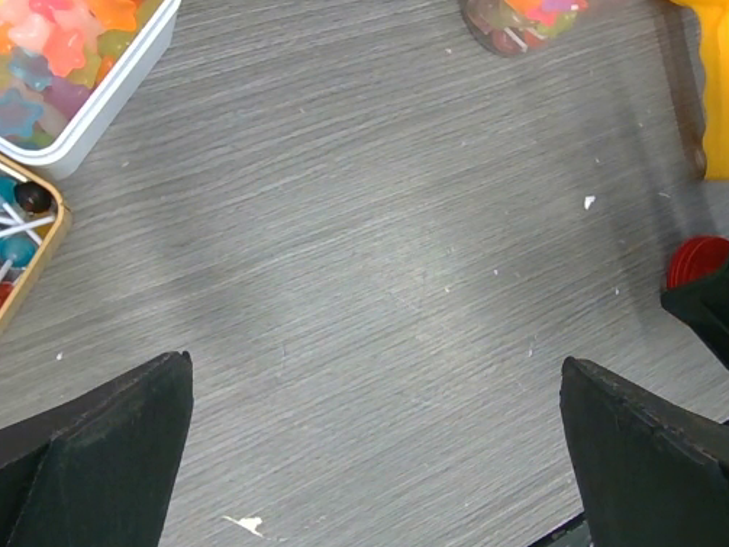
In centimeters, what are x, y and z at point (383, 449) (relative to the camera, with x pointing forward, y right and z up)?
(35.2, 1.1, -10.0)

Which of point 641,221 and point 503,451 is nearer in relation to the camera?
point 503,451

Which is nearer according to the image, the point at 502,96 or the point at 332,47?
the point at 332,47

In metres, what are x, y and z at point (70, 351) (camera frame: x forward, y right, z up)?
(0.296, -0.138, -0.037)

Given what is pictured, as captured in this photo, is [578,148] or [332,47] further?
[578,148]

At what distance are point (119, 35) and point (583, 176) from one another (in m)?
0.278

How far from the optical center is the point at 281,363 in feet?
1.086

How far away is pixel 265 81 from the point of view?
32.6 cm

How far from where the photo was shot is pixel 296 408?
334mm

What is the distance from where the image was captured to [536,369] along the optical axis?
0.388 m

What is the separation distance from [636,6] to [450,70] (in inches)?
5.97

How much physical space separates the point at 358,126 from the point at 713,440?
11.08 inches

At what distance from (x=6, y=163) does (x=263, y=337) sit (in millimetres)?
139

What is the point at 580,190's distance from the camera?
0.398m

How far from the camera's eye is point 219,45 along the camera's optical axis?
318 millimetres

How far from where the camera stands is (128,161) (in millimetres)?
303

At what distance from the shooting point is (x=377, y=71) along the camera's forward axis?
347 millimetres
